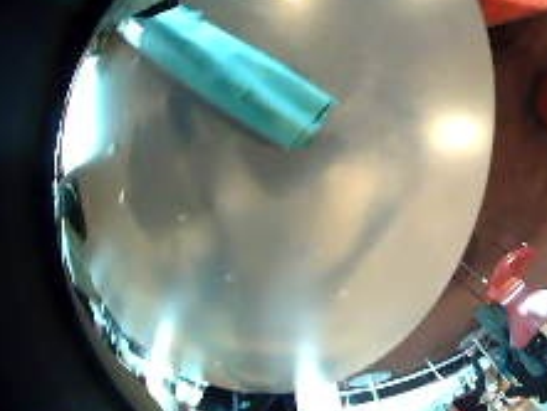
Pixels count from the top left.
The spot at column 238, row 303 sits 17.0 centimetres from the camera.
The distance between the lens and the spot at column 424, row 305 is 13.3 centimetres.
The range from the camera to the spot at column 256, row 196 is 12.4 centimetres.
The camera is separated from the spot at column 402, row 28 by 6.2 centimetres.
